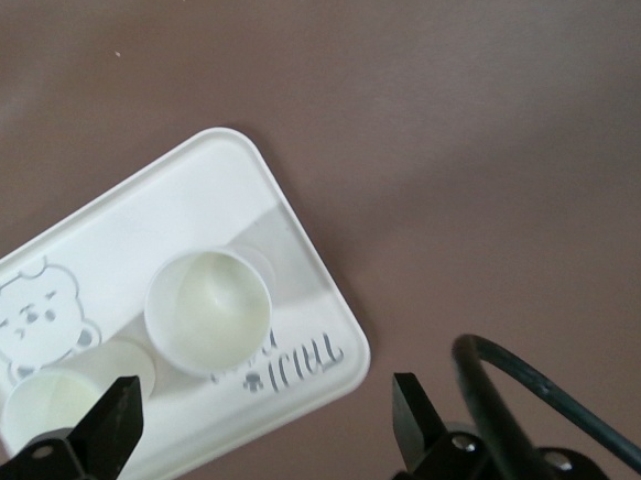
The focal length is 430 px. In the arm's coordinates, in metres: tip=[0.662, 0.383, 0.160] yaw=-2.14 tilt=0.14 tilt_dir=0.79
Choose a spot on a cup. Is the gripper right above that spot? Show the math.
Cup: pixel (207, 300)
Where the gripper would land: (307, 285)
Gap right in the image ≈ -0.078 m
Gap up in the image ≈ -0.012 m
Image right, in the arm's axes = (cos(yaw), sin(yaw)) = (cos(-2.14), sin(-2.14)) = (-0.539, -0.842)
Image up, in the arm's axes = (-sin(yaw), cos(yaw)) = (0.842, -0.539)
Move = gap right × image right + gap up × image up = -0.078 × (-0.539, -0.842) + (-0.012) × (0.842, -0.539) = (0.032, 0.072) m
Target = tip + move = (0.662, 0.383) + (0.032, 0.072) = (0.694, 0.455) m
Distance to move = √(0.032² + 0.072²) = 0.079 m
Lined up (within 0.02 m)? 0.079 ≥ 0.02, so no
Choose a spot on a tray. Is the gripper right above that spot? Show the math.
Tray: pixel (209, 195)
Where the gripper would land: (307, 285)
Gap right in the image ≈ -0.074 m
Gap up in the image ≈ 0.069 m
Image right, in the arm's axes = (cos(yaw), sin(yaw)) = (cos(-2.14), sin(-2.14)) = (-0.539, -0.842)
Image up, in the arm's axes = (-sin(yaw), cos(yaw)) = (0.842, -0.539)
Move = gap right × image right + gap up × image up = -0.074 × (-0.539, -0.842) + 0.069 × (0.842, -0.539) = (0.098, 0.025) m
Target = tip + move = (0.662, 0.383) + (0.098, 0.025) = (0.760, 0.408) m
Distance to move = √(0.098² + 0.025²) = 0.101 m
Lined up (within 0.02 m)? 0.101 ≥ 0.02, so no
